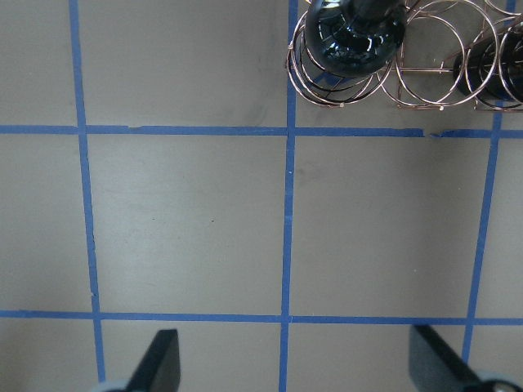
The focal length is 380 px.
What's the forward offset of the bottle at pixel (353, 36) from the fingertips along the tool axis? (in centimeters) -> 10.4cm
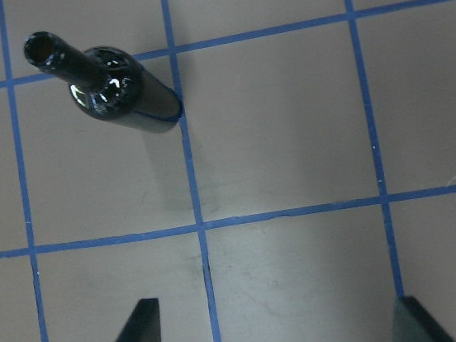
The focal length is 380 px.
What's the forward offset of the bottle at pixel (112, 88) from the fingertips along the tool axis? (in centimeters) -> 19.5cm
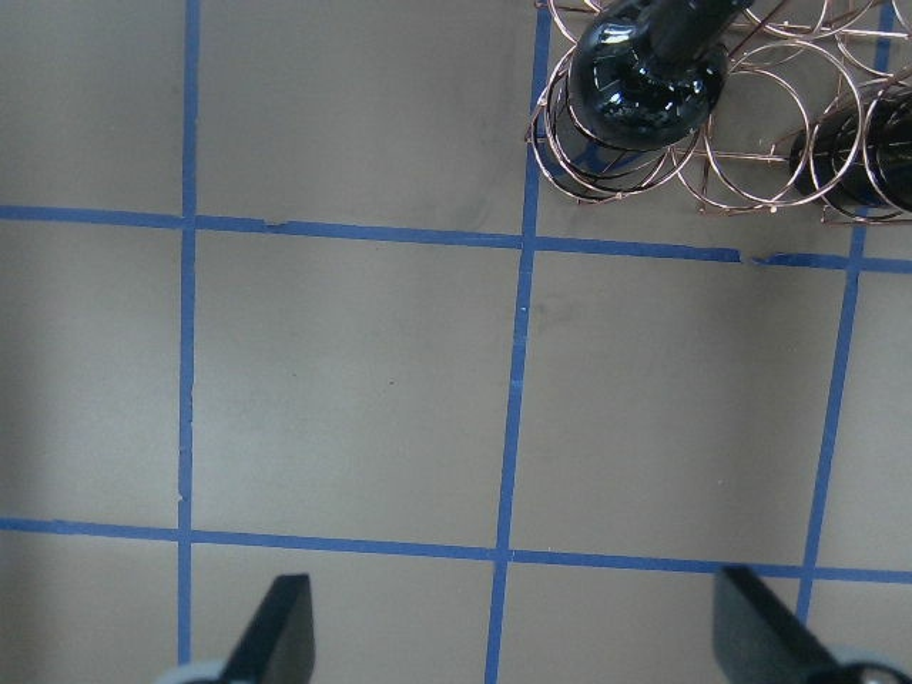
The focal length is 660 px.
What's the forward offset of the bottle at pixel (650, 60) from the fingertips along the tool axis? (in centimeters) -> 13.0cm
